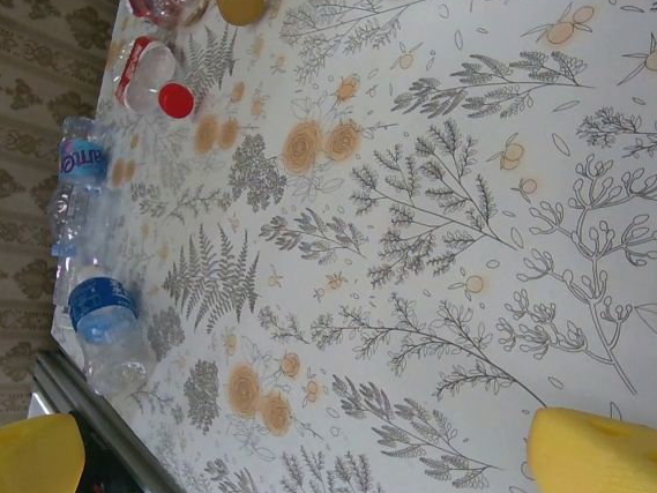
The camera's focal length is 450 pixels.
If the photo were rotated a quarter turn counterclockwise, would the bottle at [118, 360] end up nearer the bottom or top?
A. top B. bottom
B. bottom
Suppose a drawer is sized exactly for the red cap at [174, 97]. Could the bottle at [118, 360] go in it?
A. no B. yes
A. no
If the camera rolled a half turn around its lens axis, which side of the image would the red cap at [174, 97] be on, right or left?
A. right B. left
A. right
